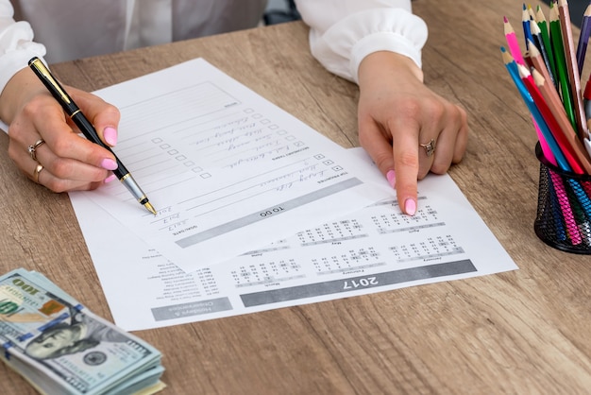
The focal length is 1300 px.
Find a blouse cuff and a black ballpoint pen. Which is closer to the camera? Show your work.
Blouse cuff: at (368, 40), depth ≈ 93.7 cm
Black ballpoint pen: at (87, 128), depth ≈ 79.3 cm
Comparison: 79.3 < 93.7
Answer: black ballpoint pen
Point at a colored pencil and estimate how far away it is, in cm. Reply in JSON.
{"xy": [528, 102], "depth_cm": 70.9}
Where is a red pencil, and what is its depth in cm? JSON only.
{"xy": [550, 121], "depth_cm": 71.0}
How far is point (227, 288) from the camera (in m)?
0.714
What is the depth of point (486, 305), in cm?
70.6
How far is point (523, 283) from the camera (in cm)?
72.1
